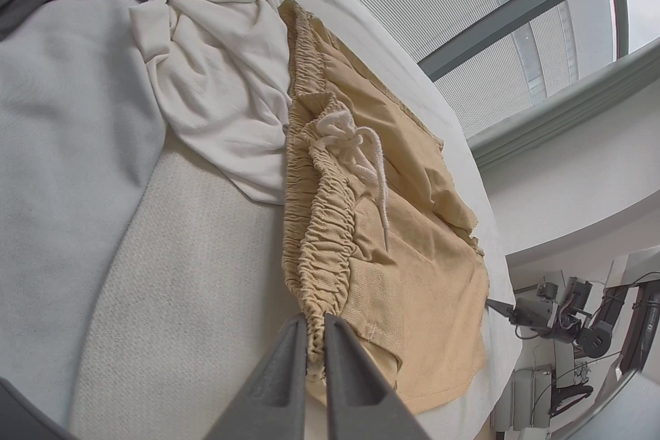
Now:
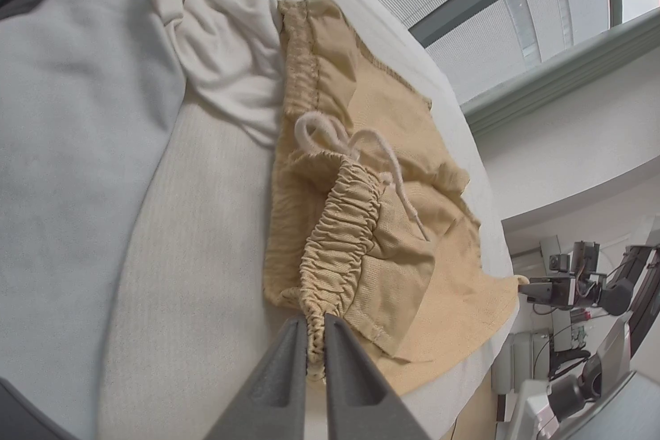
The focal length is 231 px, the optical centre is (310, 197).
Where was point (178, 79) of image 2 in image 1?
[156, 126]
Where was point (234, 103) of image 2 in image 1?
[223, 152]
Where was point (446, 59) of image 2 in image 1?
[453, 94]
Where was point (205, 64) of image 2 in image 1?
[191, 107]
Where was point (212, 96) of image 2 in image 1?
[197, 144]
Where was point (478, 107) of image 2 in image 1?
[484, 141]
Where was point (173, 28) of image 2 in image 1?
[155, 66]
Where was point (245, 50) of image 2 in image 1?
[240, 90]
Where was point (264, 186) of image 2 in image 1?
[250, 251]
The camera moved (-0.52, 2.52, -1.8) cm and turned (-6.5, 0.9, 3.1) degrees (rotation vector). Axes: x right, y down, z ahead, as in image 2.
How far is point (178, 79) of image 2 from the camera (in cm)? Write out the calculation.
In image 1: (156, 126)
Lens distortion: too large to triangulate
Estimated depth: about 11.5 cm
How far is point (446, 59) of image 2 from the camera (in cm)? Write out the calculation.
In image 1: (453, 94)
Lens distortion: too large to triangulate
Estimated depth: about 122.6 cm
